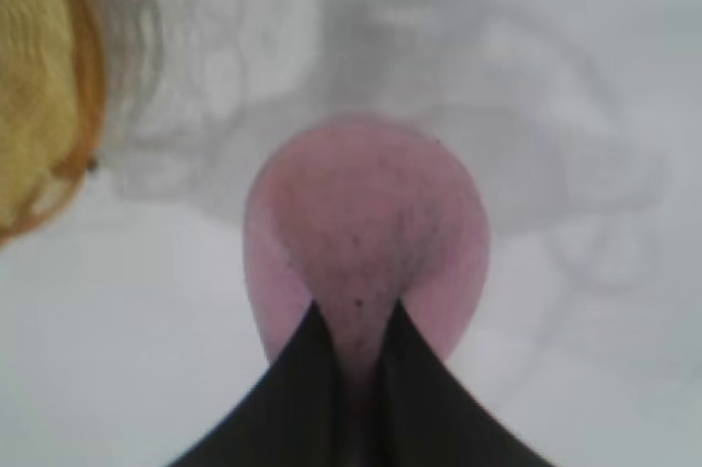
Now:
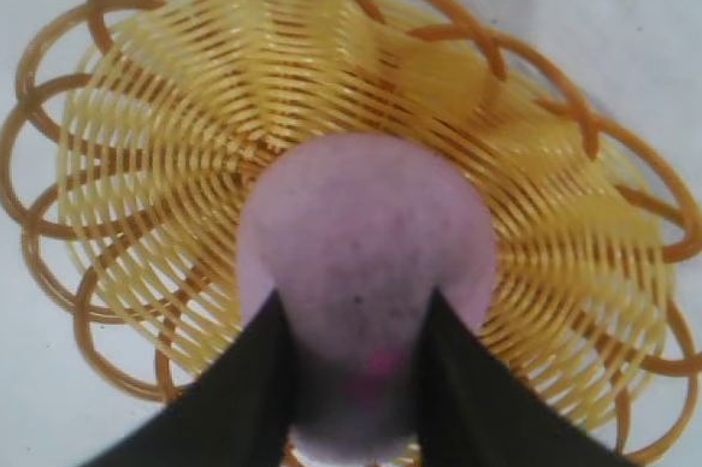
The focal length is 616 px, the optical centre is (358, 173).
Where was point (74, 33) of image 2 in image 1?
out of view
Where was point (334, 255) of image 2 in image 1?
moved
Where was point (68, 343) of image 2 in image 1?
out of view
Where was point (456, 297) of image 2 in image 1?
moved
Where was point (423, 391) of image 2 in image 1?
on the gripper
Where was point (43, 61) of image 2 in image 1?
out of view
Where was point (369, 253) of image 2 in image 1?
moved
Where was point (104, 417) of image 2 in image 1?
out of view
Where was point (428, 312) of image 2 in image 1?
on the gripper
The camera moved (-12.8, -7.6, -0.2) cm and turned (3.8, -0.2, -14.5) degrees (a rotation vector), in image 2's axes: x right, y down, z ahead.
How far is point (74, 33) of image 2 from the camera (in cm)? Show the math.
In image 1: out of view, so can't triangulate
Depth ≈ 19.4 cm
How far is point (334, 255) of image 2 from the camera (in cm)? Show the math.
In image 1: it moved, so can't triangulate
Depth ≈ 11.3 cm
